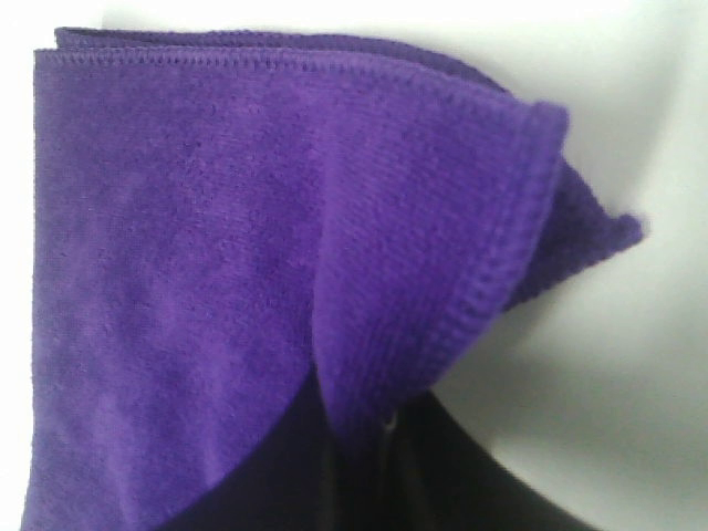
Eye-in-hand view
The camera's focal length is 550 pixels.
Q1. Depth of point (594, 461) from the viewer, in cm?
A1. 9.9 cm from the camera.

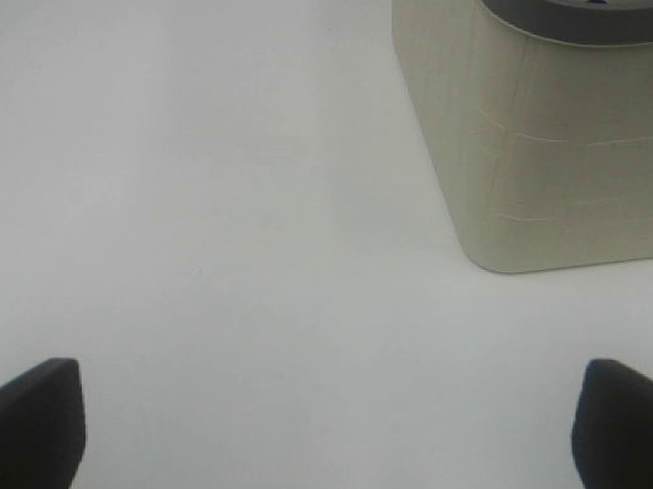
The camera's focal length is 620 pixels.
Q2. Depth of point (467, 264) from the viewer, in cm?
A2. 44.0 cm from the camera.

